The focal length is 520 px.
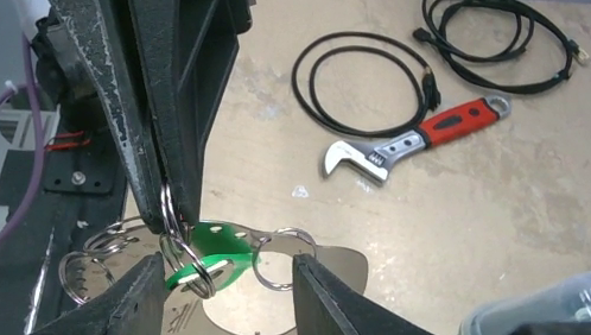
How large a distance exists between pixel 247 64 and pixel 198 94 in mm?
477

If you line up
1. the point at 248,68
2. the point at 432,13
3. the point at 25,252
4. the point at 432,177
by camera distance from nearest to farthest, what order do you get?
the point at 25,252 < the point at 432,177 < the point at 248,68 < the point at 432,13

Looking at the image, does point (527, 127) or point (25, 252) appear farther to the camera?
point (527, 127)

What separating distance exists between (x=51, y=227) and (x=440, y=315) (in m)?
0.381

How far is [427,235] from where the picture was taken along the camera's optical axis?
54.8 centimetres

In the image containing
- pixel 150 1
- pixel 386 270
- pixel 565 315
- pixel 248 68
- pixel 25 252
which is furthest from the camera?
pixel 248 68

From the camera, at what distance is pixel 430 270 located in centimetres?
52.8

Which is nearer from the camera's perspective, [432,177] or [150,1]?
[150,1]

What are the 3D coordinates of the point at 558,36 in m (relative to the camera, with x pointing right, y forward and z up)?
(0.353, 0.734, 0.178)

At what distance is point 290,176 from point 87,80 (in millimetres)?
232

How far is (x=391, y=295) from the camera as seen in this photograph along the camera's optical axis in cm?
50.8

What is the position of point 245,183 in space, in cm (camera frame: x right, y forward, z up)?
(-5.5, 54.6, -1.7)

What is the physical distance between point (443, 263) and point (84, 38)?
46.8cm

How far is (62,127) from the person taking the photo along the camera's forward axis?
0.526 metres

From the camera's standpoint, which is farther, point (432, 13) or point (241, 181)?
point (432, 13)

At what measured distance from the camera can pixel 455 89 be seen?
65.9 centimetres

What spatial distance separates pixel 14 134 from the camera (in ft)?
1.708

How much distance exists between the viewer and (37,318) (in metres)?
0.433

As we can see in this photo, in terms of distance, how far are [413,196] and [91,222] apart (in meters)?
0.336

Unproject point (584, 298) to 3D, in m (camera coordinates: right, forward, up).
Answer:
(0.159, 0.306, -0.073)

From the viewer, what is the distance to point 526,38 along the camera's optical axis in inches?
28.68

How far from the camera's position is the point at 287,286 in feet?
1.612

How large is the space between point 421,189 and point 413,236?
0.196ft
